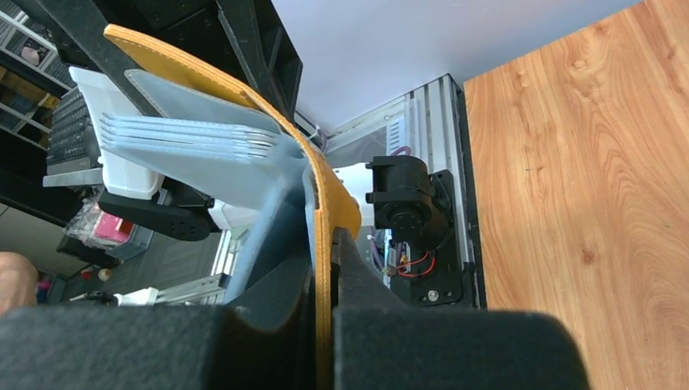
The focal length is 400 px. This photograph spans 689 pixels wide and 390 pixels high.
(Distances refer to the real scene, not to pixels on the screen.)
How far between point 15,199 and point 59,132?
11.594 feet

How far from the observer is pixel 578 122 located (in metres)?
0.504

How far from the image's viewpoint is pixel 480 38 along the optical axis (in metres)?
0.640

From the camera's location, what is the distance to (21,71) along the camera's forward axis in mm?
3560

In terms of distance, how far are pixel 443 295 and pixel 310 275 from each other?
1.438ft

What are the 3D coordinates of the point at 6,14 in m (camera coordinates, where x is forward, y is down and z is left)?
(3.265, -1.492, 2.794)

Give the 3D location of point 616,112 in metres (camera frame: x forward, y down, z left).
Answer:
(0.479, -0.100, -0.330)

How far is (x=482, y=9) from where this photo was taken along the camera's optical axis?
59.9 cm

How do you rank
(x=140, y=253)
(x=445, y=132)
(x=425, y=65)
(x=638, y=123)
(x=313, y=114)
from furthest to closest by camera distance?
(x=140, y=253)
(x=313, y=114)
(x=425, y=65)
(x=445, y=132)
(x=638, y=123)

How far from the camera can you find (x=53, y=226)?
360.5 cm

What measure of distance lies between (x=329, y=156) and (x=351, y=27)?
26.2 centimetres

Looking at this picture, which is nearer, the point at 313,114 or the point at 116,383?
the point at 116,383

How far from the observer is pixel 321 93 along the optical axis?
2.525 ft

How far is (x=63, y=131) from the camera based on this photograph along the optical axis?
28.06 inches

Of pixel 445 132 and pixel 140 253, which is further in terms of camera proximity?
pixel 140 253

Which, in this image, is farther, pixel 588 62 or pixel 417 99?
pixel 417 99

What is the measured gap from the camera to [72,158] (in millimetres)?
645

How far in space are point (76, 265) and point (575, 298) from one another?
14.714 ft

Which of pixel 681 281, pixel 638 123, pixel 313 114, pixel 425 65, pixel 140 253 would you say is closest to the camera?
pixel 681 281

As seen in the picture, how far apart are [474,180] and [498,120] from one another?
9.9cm

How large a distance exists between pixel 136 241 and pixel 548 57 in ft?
11.260

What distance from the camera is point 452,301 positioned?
19.36 inches

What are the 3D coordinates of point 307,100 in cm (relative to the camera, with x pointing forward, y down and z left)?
(78.8, -18.6, 7.2)
